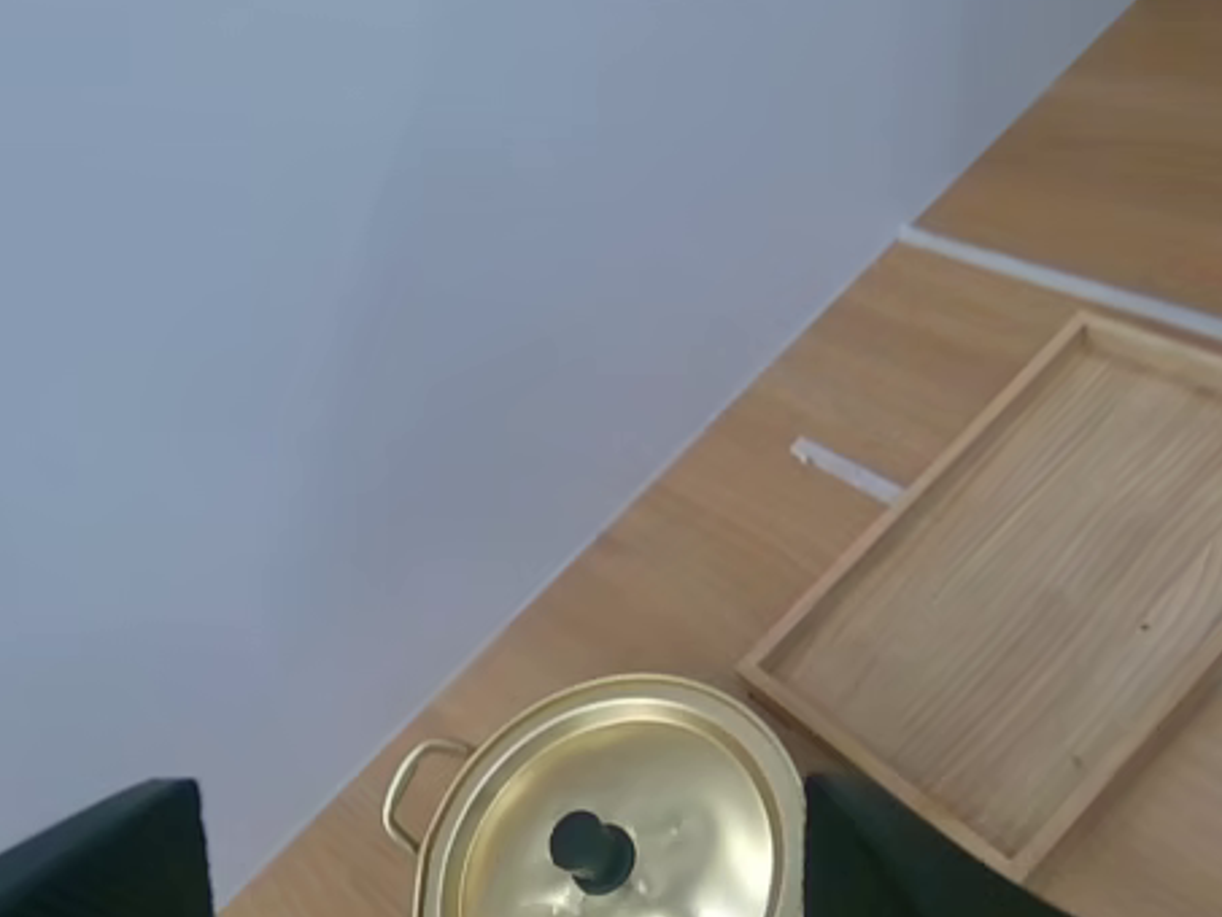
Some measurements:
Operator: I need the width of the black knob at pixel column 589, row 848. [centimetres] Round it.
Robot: approximately 3 centimetres
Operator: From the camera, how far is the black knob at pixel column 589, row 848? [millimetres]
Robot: approximately 386 millimetres
